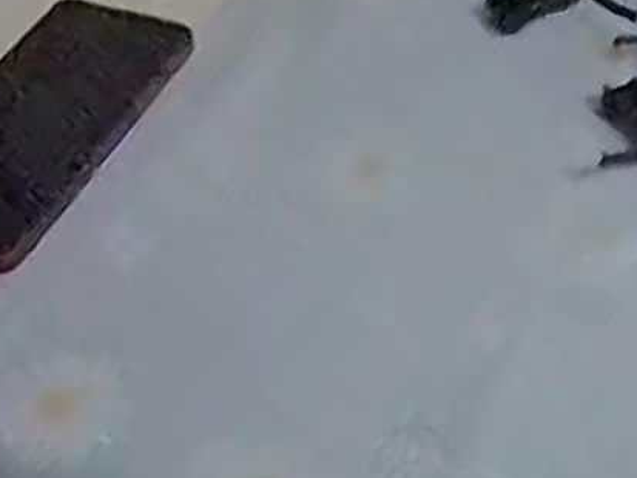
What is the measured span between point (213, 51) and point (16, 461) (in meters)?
0.230

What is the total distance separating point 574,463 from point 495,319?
67 mm

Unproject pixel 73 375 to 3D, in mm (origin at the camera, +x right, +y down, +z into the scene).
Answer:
(-93, 52, 419)

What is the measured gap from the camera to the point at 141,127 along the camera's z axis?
502 mm

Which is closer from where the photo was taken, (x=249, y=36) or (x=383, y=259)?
(x=383, y=259)

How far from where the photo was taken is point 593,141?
49.2cm

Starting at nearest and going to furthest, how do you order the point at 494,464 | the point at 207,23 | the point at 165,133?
the point at 494,464, the point at 165,133, the point at 207,23

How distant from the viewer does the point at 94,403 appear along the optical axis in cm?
41.3

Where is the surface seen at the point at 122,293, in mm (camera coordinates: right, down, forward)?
(-78, 22, 441)

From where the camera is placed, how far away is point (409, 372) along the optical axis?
1.365ft

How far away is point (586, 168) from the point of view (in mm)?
482

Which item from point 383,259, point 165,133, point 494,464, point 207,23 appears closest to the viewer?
point 494,464

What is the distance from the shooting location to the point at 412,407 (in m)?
0.406

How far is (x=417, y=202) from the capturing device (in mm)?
471

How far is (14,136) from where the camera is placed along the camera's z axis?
1.625 feet

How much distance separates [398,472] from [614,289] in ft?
0.401

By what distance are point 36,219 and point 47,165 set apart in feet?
0.096

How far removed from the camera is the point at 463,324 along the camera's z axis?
1.405ft

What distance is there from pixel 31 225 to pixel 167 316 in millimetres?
79

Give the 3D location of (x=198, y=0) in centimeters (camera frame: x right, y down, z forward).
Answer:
(-6.1, -12.0, 56.4)

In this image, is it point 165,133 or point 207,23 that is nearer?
point 165,133
